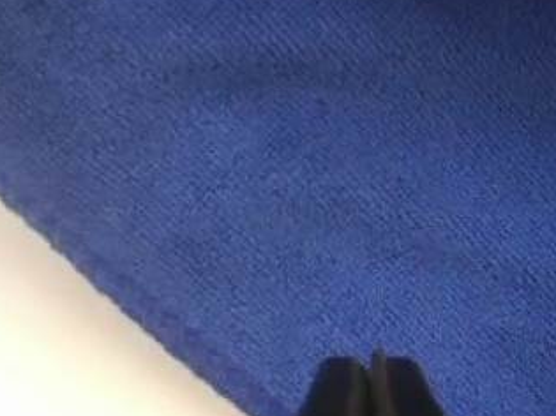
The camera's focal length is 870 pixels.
Operator: dist the towel located at (x=323, y=71) to point (x=413, y=293), in centimetres?
Robot: 4.1
Operator: does the camera sit more than 8 cm from point (x=405, y=365)
Robot: Yes
Operator: What's the straight distance from point (x=516, y=133) over to point (x=353, y=136), in centimetres?
Robot: 2.9
Operator: What distance is there between point (x=90, y=134) and point (x=278, y=284), in centimetres?
Robot: 3.9
Operator: Report the depth value at the towel located at (x=323, y=71). Report lengths in centimetres.
Robot: 14.5
Operator: How far does the camera sit from point (x=278, y=284), in centimetres?
Robot: 14.8
